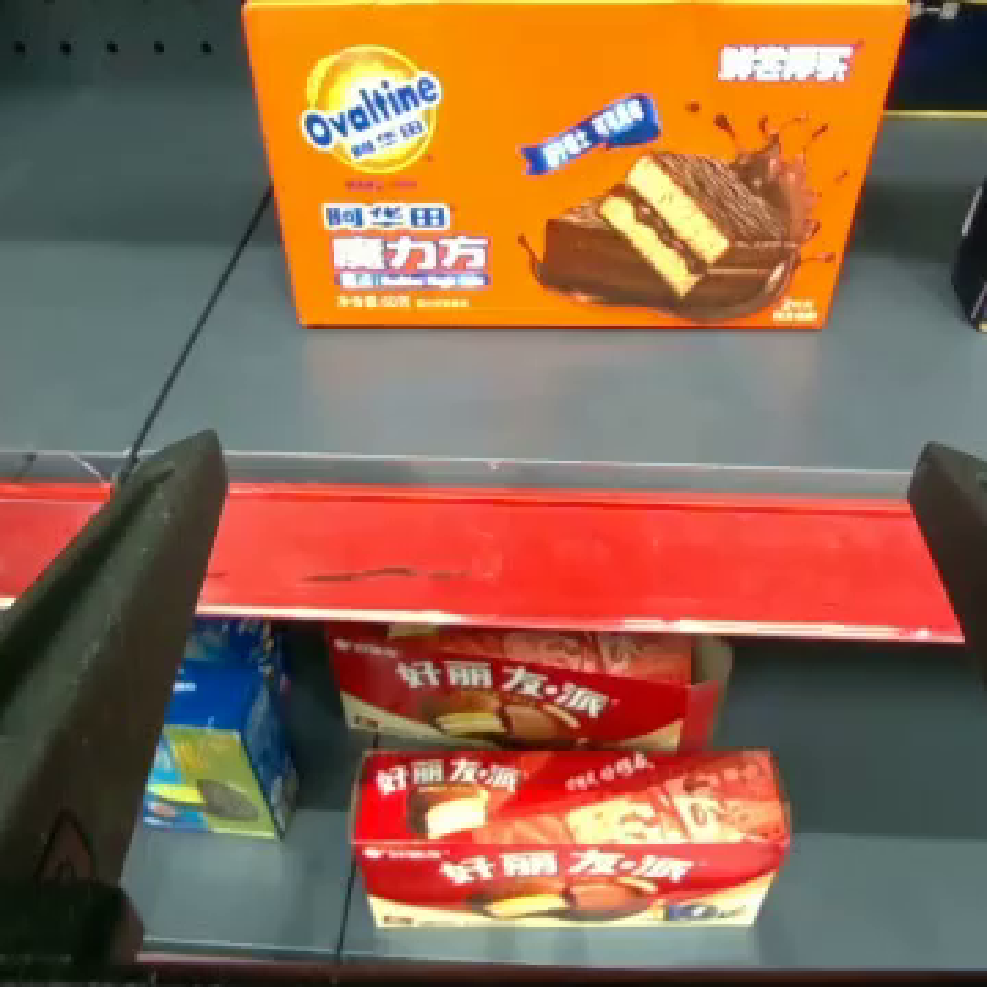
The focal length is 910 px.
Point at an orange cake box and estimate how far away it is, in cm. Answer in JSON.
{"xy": [560, 163], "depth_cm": 27.8}
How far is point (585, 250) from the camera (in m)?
0.29
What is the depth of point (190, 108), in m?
0.46
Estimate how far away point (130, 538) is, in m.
0.10
